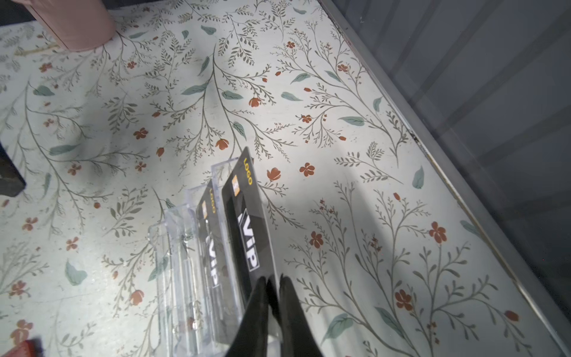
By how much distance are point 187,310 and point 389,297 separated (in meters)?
0.182

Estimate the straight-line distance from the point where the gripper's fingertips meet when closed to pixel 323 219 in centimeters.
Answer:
12.5

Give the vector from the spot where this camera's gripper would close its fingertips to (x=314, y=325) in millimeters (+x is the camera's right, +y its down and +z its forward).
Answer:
(32, 70, 78)

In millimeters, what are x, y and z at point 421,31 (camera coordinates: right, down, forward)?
(182, -169, 250)

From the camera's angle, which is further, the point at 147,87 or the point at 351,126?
the point at 147,87

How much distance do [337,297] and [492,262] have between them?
15.8cm

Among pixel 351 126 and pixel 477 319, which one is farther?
pixel 351 126

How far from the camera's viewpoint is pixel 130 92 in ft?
0.920

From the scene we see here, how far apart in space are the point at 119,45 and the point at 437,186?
1.618 ft

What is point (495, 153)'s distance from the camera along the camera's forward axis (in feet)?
0.690

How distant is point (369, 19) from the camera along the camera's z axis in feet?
1.056

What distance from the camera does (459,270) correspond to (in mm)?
191

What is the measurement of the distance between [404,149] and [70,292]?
14.78 inches

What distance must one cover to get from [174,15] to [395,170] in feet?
1.412

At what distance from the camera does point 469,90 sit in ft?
0.714

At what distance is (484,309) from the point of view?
17.8 cm

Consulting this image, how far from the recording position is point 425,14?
0.242 metres

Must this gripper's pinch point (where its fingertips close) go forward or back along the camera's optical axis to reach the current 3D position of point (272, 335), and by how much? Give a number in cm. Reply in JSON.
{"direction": "back", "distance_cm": 2.8}

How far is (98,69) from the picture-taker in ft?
0.981

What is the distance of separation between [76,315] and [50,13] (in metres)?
0.357

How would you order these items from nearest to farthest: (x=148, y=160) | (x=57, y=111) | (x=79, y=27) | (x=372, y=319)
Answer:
1. (x=372, y=319)
2. (x=148, y=160)
3. (x=57, y=111)
4. (x=79, y=27)

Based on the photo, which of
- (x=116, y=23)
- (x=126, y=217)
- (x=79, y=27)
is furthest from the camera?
(x=116, y=23)

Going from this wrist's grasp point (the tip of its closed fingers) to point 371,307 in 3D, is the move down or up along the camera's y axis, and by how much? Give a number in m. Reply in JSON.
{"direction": "down", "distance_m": 0.059}

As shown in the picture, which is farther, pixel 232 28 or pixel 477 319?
pixel 232 28

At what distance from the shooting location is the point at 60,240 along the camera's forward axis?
0.201 m

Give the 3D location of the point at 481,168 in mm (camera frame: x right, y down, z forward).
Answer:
(233, -8, 226)

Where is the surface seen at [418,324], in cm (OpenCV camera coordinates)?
(12.4, 12.1, 17.4)
